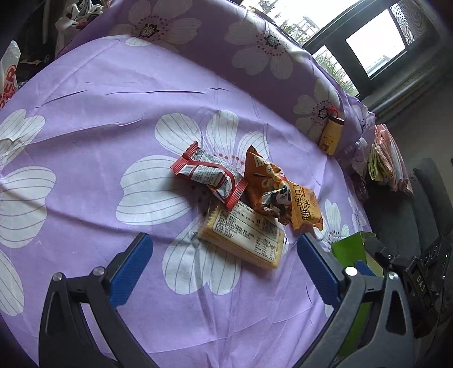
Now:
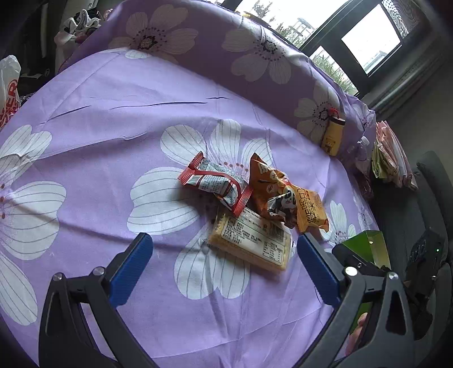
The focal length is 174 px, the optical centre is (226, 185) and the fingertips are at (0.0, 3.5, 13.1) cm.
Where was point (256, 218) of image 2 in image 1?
[250, 213]
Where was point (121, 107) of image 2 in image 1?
[117, 93]
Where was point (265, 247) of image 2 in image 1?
[258, 243]
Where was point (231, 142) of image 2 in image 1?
[227, 134]
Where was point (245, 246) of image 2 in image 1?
[236, 241]
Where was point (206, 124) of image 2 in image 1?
[203, 114]
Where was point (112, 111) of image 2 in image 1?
[108, 97]
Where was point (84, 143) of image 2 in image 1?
[77, 128]
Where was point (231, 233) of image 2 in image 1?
[223, 226]
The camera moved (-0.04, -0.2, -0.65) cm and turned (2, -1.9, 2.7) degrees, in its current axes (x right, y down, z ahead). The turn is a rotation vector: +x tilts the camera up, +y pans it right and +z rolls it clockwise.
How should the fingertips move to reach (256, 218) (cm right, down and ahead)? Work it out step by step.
In image 1: (250, 213)
Lens distortion: small
Corrected for the turn = (250, 213) rotated by (-2, 1.9, -2.7) degrees = (258, 218)
Parallax in x = 258 - 256 = 2 px, too small to triangulate
Estimated depth ≈ 20.1 cm
Right of the camera ≈ 3.5 cm
Down from the camera ≈ 4.0 cm
Offset = (right, down, depth) - fingertips = (3.5, 4.0, 20.1) - (0.0, 3.5, 13.1) = (3.5, 0.5, 7.0) cm
Would the fingertips close on that exact spot? no
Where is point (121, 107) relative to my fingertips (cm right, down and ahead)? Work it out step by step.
In image 1: (117, 93)
Lens distortion: too large to triangulate
Estimated depth ≈ 18.3 cm
Right of the camera ≈ -13.9 cm
Down from the camera ≈ -10.2 cm
Offset = (right, down, depth) - fingertips = (-13.9, -10.2, 18.3) - (0.0, 3.5, 13.1) = (-13.9, -13.7, 5.2) cm
Would the fingertips close on that exact spot? no
